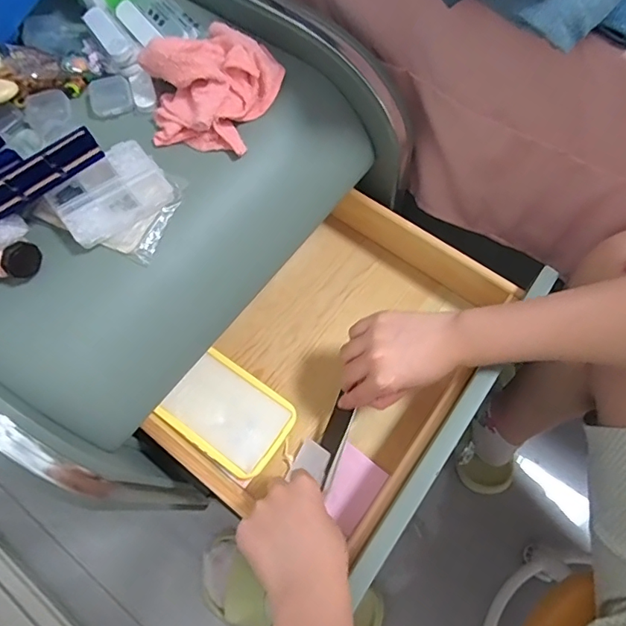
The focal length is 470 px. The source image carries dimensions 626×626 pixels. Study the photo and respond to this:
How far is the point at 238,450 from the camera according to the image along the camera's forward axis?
48.6cm

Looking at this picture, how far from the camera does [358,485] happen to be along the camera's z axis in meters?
0.472

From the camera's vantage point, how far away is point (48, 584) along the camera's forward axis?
710mm

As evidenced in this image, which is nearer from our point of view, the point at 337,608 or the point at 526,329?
the point at 337,608

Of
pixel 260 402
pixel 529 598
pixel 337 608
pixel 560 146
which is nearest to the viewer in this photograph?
pixel 337 608

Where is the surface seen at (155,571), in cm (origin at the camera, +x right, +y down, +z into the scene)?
(-22.7, 37.4, 72.8)

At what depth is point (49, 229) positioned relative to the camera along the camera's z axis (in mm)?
384

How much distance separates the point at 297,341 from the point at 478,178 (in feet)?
0.877

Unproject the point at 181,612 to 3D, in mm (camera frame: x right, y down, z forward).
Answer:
(-183, 422, 708)

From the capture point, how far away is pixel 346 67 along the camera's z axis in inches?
16.81

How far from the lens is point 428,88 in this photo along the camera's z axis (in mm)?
454

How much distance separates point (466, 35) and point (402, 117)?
9.3cm

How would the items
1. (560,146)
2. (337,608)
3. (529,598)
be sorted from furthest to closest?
1. (529,598)
2. (560,146)
3. (337,608)

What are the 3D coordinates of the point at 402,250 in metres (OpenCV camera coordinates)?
(0.108, -0.075, 0.558)

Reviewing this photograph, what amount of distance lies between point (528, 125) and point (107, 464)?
46.1 centimetres

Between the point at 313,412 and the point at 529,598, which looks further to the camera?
the point at 529,598

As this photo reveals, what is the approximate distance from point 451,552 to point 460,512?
0.060 m

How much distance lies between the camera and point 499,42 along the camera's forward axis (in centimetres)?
38.0

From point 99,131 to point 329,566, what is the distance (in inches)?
15.81

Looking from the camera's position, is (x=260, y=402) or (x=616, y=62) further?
(x=260, y=402)

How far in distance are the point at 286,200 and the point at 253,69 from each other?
0.380ft

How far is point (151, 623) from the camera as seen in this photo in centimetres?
69.8

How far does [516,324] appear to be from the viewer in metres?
0.377
